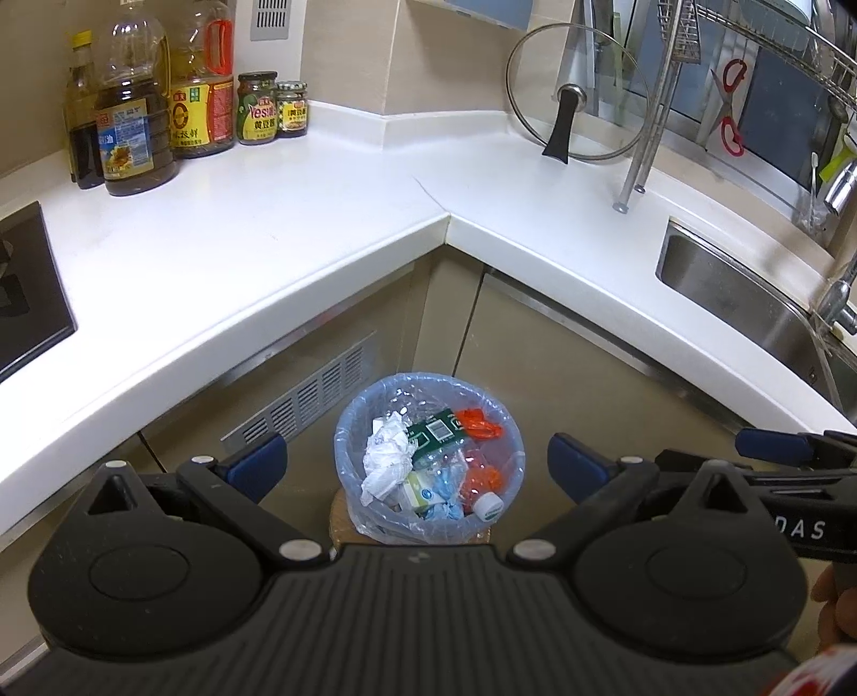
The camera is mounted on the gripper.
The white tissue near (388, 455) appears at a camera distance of 39.8 cm.
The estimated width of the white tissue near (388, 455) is 5.1 cm.
